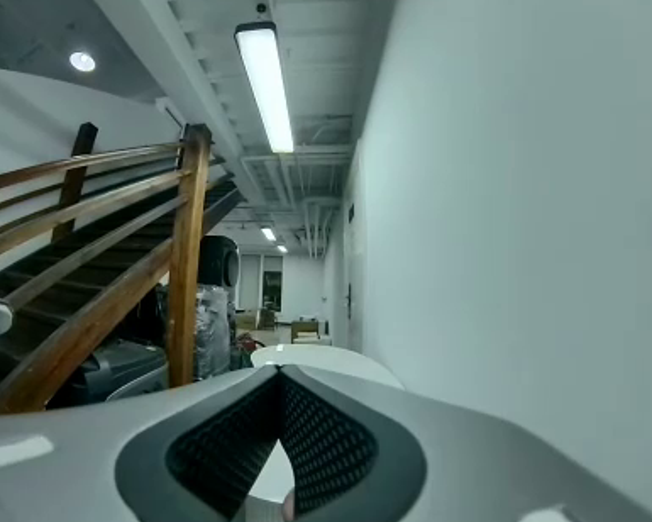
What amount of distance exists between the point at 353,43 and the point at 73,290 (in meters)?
2.138

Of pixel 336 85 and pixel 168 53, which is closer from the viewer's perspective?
pixel 168 53

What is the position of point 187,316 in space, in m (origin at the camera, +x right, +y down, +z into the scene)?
(-0.891, 0.372, 1.506)

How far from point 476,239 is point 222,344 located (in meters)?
2.208

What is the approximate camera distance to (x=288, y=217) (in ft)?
12.239

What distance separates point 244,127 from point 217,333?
72.85 inches

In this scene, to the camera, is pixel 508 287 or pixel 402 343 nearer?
pixel 508 287

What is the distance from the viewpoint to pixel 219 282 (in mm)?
2709

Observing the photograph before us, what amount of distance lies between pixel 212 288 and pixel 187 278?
58.3 cm

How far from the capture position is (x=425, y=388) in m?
0.695

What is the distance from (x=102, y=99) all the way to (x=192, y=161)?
5.839ft

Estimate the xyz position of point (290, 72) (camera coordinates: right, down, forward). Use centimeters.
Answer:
(-20.2, -126.6, 146.3)

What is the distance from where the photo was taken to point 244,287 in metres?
4.490

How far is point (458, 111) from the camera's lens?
0.513 m

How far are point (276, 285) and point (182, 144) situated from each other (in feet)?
11.272

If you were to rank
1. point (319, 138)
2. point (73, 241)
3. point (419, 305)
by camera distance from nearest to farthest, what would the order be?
point (419, 305) → point (73, 241) → point (319, 138)

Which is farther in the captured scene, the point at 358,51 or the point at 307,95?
the point at 307,95

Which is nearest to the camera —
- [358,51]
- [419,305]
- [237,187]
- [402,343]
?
[419,305]

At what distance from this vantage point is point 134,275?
1.155 meters

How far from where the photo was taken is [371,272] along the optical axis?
57.55 inches

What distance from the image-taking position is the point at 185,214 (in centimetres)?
154.7

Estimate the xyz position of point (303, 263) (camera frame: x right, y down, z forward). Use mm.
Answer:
(-392, 47, 4622)

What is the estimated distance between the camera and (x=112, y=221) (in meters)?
1.887
